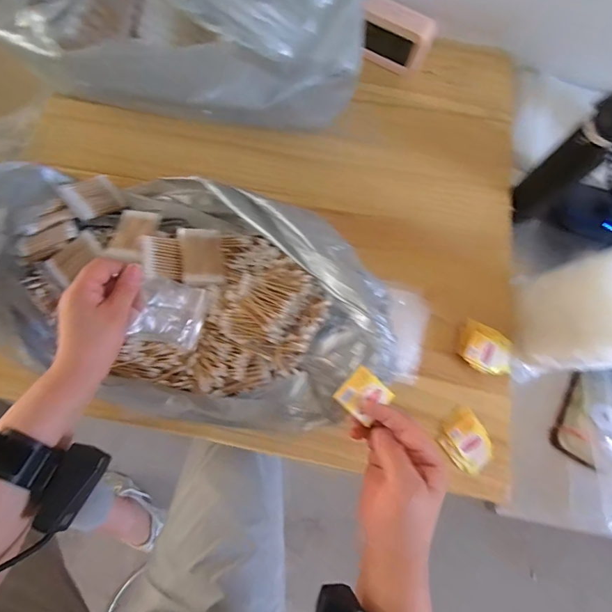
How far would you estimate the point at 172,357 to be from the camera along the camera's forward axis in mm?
477

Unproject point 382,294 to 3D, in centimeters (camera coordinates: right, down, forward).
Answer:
(7.2, -1.1, 39.7)

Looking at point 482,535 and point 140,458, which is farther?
point 482,535

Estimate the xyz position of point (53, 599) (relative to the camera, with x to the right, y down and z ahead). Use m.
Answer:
(-0.313, 0.362, 0.454)

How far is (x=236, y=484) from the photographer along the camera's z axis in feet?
1.64

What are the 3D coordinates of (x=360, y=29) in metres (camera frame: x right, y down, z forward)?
(0.071, -0.387, 0.568)

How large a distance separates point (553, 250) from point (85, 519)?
983 mm

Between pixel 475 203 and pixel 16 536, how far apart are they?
732 millimetres

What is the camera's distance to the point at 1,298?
412mm

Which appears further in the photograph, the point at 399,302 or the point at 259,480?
the point at 399,302

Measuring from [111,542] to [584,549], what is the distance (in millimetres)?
1139

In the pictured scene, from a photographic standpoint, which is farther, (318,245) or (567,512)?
(567,512)

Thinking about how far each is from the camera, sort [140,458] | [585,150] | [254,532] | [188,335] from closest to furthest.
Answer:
[188,335] < [254,532] < [585,150] < [140,458]

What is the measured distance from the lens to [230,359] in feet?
1.61

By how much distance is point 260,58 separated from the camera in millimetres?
429

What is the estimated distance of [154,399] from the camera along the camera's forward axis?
430mm

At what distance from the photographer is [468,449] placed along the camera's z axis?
1.726 feet

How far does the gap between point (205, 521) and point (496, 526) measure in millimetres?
935

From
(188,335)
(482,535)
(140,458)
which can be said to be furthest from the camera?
(482,535)

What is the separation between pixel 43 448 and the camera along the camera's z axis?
312 millimetres

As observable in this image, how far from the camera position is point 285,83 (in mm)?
518

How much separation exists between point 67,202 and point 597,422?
0.81m

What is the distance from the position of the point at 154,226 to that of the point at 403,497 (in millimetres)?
430
